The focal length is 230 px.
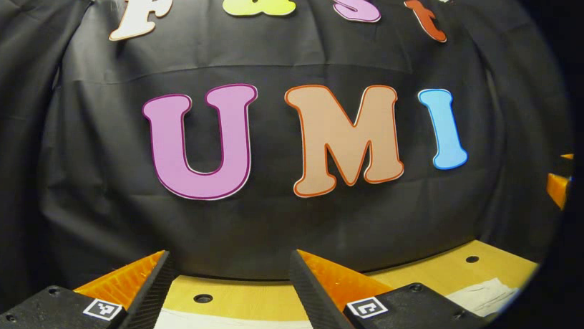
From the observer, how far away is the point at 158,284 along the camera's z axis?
0.315 ft

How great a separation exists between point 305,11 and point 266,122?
42.0 centimetres

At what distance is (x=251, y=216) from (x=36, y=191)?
0.728 meters

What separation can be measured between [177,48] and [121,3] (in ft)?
1.267

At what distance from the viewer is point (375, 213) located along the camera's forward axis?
0.588 m

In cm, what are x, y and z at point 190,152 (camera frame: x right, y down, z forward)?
(-24.9, -3.3, 52.0)

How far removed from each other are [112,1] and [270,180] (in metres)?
0.924

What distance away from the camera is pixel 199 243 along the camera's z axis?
1.815ft

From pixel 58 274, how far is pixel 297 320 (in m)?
0.838

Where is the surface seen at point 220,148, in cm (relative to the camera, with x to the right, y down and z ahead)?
(-17.3, -4.5, 53.1)

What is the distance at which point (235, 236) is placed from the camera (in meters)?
0.561

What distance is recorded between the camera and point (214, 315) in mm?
424

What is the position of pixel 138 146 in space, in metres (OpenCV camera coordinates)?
(-0.394, -0.051, 0.495)

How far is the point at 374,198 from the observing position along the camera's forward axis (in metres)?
0.586

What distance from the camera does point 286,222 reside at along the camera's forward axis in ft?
1.879

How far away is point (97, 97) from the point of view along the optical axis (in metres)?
0.452

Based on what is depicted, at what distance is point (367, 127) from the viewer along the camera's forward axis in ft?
1.854

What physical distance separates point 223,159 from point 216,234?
23.0 centimetres
